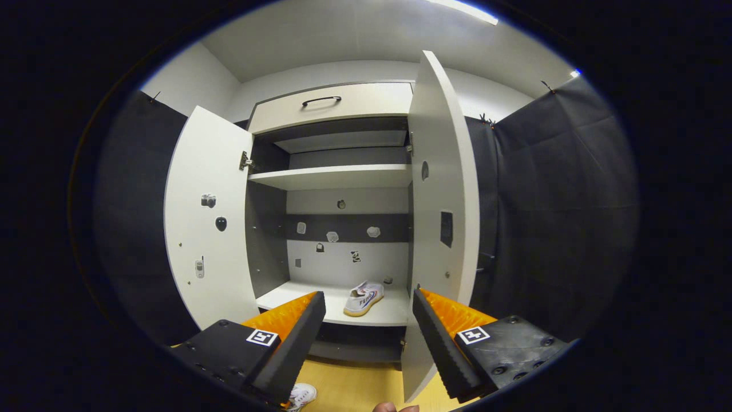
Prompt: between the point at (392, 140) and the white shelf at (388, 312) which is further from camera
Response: the point at (392, 140)

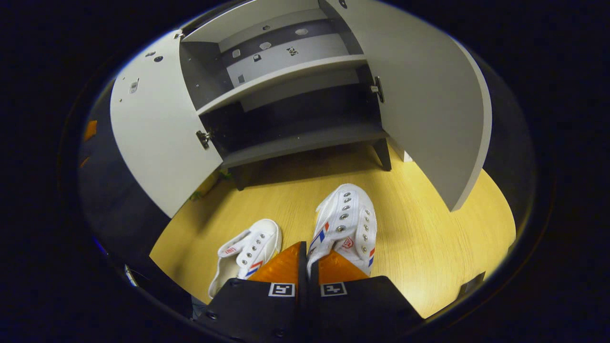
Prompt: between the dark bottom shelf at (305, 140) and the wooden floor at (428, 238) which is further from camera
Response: the dark bottom shelf

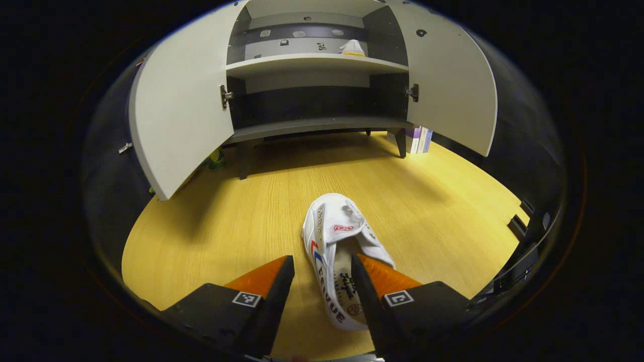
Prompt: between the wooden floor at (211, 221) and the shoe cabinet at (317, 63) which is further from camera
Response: the shoe cabinet

